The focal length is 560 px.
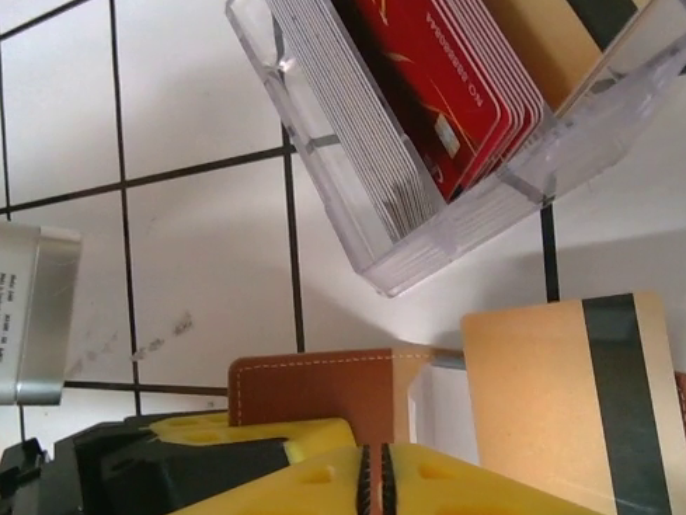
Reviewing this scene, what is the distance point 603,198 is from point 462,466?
0.395ft

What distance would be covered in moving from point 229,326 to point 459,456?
113 millimetres

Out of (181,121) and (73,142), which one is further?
(73,142)

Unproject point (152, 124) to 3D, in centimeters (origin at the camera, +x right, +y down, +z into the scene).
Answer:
(-9.0, -6.3, 26.8)

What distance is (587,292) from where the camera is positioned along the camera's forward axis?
170 mm

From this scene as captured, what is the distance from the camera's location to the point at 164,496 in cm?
14.0

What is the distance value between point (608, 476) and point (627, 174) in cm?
8.7

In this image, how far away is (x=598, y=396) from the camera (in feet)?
0.47

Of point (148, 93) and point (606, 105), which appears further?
point (148, 93)

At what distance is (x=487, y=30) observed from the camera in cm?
12.5

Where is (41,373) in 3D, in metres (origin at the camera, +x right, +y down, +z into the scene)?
(-0.075, 0.029, 0.140)

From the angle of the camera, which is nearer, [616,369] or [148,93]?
[616,369]

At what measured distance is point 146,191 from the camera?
10.61 inches

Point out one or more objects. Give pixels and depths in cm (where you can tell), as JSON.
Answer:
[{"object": "clear box", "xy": [337, 209]}, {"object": "card holder", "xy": [316, 399], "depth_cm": 18.2}, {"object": "gold credit card", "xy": [547, 404], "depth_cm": 14.8}]

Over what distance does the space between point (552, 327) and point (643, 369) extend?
0.03 metres

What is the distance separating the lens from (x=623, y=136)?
16.2cm

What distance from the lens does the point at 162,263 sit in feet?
0.87

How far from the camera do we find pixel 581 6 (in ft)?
0.37
